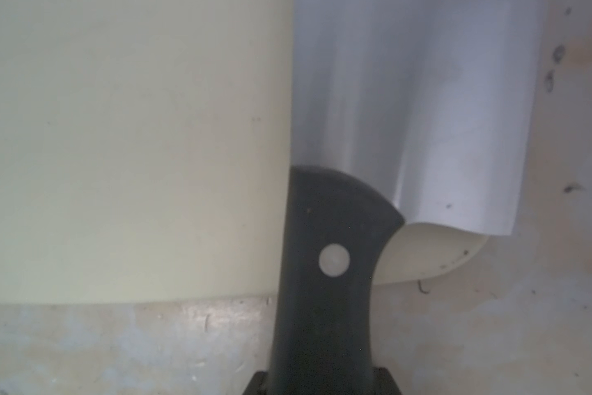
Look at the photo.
What's the forward offset of the pale cream plastic cutting board at pixel (107, 92) from the fingertips along the tool axis? -> 2.7 cm
How much do the fingers need to go left or right to get in line with the pale cream plastic cutting board at pixel (107, 92)? -> left 6.5 cm
